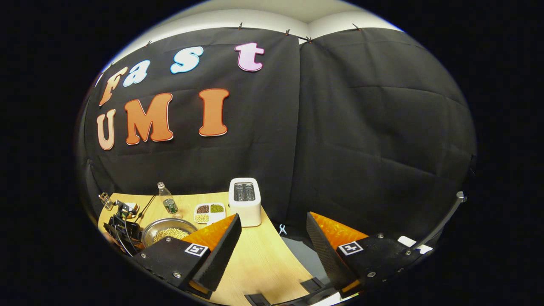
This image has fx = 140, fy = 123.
Q: distance between the surface at x=379, y=184 and the surface at x=249, y=137? I need it in mm. Roughly is fine. Number only. 709
Which one is more in the foreground, the surface at x=265, y=185 or the surface at x=344, y=191? surface at x=344, y=191
Estimate how far from the lens the surface at x=284, y=143 is. I need it in mm. Roughly is fine. Number only. 811
What depth does the camera see the surface at x=379, y=184 at? I need it in mm. Roughly is fine. Number only. 437
Give the depth of the surface at x=221, y=104 relative to the camera. I need it in mm. Roughly is fine. Number only. 641
